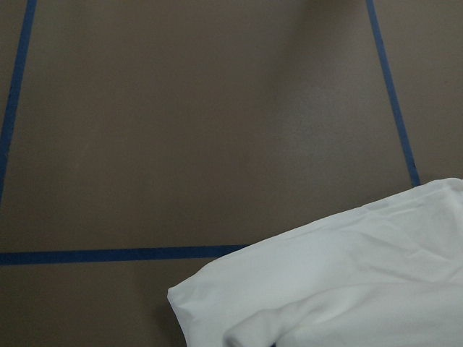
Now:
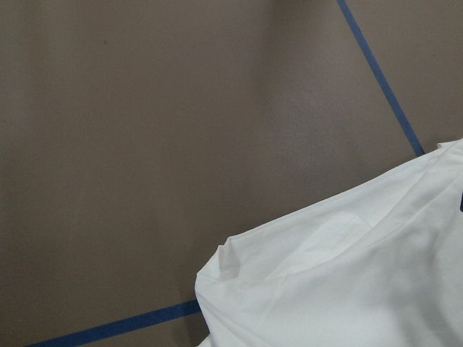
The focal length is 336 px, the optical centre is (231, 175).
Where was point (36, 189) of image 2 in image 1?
[50, 111]
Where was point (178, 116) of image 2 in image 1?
[215, 68]
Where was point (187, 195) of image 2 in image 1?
[208, 153]
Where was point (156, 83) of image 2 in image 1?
[199, 29]
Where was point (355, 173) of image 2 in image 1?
[392, 170]
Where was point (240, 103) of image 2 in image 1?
[284, 69]
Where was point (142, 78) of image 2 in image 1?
[185, 20]
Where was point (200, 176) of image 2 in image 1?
[225, 136]
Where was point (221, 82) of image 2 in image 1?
[268, 43]
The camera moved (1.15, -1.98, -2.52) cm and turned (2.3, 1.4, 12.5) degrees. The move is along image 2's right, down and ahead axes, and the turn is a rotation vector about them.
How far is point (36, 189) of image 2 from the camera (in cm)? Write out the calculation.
Same point in image 1: (50, 111)
Lens distortion: small
With the camera's turn undone = (50, 111) rotated by (-2.3, -1.4, -12.5) degrees = (32, 166)
Shift in y = 166 - 189 = -23 px
Pixels from centre = 166 - 175 = -9 px
Depth = (focal length * move down - pixels from centre * move ahead) / shift = (336 * (-1.98) - (-9) * (-2.52)) / (-23) = (-665.28 - 22.68) / (-23) = -687.96 / (-23) = 29.9 cm
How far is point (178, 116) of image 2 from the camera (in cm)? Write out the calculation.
Same point in image 1: (215, 68)
Lens distortion: small
With the camera's turn undone = (215, 68) rotated by (-2.3, -1.4, -12.5) degrees = (186, 89)
Shift in y = 89 - 116 = -27 px
Pixels from centre = 89 - 175 = -86 px
Depth = (focal length * move down - pixels from centre * move ahead) / shift = (336 * (-1.98) - (-86) * (-2.52)) / (-27) = (-665.28 - 216.72) / (-27) = -882 / (-27) = 32.7 cm
